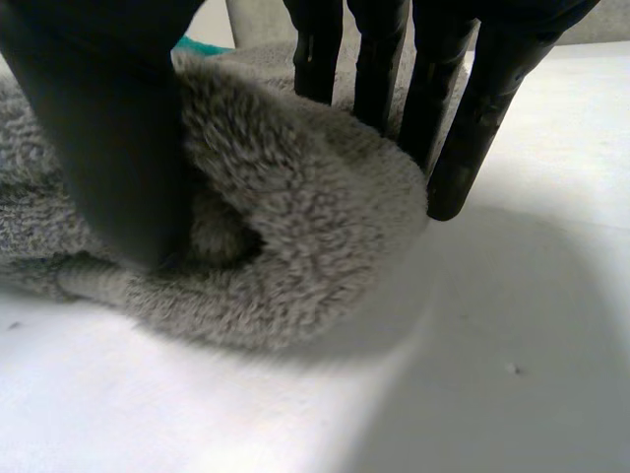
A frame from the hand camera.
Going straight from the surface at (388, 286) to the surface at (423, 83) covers 6.4 centimetres.
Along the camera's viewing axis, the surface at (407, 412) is 8.2 centimetres out.
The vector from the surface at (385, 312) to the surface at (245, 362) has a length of 4.0 centimetres.
